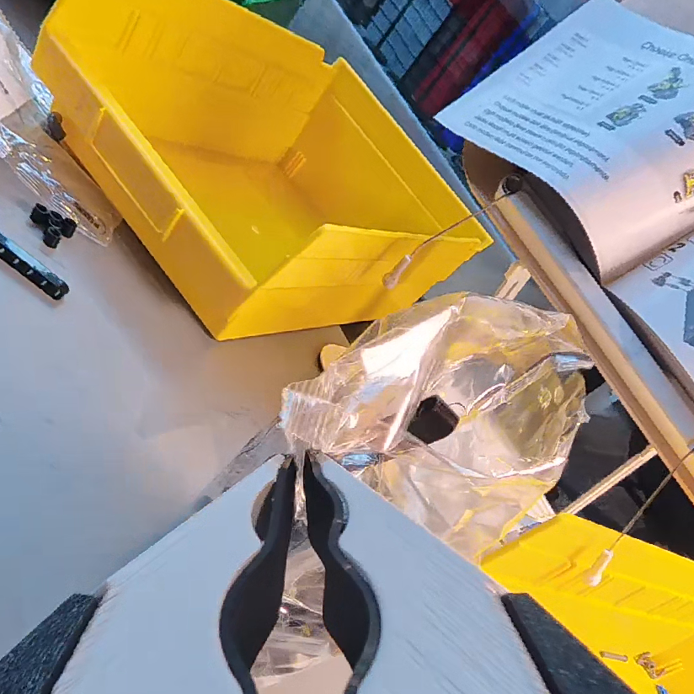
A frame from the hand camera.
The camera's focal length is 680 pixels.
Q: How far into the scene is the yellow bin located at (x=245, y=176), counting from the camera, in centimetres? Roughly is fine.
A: 63 centimetres
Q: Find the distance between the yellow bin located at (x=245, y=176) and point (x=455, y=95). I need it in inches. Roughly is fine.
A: 200 inches
